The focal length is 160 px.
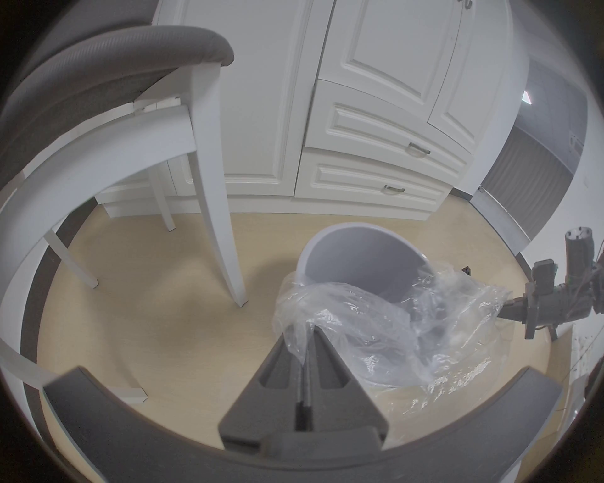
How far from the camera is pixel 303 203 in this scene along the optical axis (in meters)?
0.597

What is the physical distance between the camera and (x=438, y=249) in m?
0.658

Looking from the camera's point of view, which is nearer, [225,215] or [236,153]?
[225,215]

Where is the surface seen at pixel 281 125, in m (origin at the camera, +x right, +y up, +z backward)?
(-0.053, 0.305, -0.372)

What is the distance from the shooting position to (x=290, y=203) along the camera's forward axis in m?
0.588

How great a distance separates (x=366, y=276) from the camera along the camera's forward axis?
0.321 metres

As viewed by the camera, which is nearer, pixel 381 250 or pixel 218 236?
pixel 218 236

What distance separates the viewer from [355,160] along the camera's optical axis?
478 millimetres

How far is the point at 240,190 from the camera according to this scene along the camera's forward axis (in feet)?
1.633

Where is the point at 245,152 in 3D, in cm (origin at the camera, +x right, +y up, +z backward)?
(-15.9, 25.0, -41.0)

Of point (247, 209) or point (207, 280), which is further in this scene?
point (247, 209)

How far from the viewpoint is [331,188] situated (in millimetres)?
553

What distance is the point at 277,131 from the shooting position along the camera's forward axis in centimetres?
38.1

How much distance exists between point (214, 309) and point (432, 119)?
865mm

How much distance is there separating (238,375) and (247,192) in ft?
1.651

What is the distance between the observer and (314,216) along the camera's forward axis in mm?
638

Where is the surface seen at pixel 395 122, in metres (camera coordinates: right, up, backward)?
(0.280, 0.357, -0.376)

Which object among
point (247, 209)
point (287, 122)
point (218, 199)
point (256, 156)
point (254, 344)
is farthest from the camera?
point (247, 209)

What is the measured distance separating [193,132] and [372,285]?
36.9 centimetres

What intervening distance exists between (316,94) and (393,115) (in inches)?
9.28

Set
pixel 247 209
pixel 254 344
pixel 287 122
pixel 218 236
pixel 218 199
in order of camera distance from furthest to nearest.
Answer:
pixel 247 209, pixel 287 122, pixel 254 344, pixel 218 236, pixel 218 199

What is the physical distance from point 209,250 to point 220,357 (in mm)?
295

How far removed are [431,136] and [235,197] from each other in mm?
717
